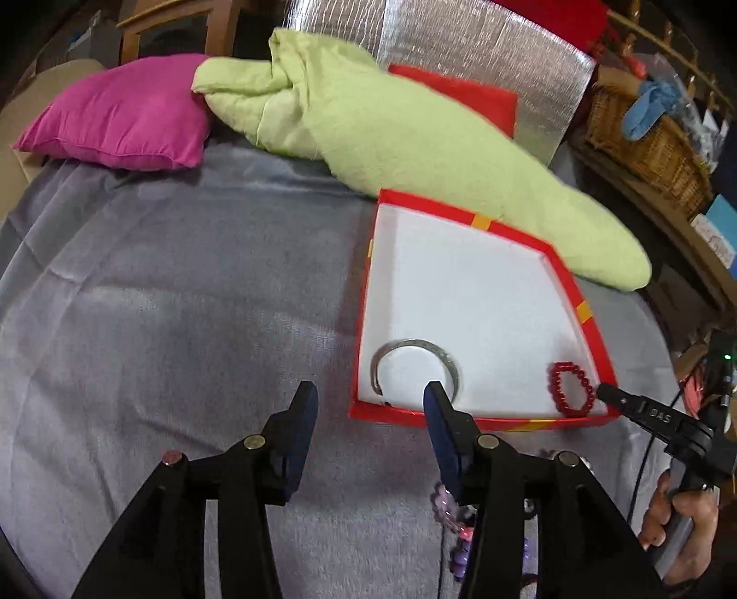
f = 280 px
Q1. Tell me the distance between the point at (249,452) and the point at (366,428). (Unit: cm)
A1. 11.1

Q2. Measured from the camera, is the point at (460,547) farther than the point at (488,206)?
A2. No.

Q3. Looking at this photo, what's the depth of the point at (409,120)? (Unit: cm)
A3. 27.7

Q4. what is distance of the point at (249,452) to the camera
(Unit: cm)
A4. 7.1

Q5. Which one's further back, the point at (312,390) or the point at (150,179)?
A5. point at (150,179)

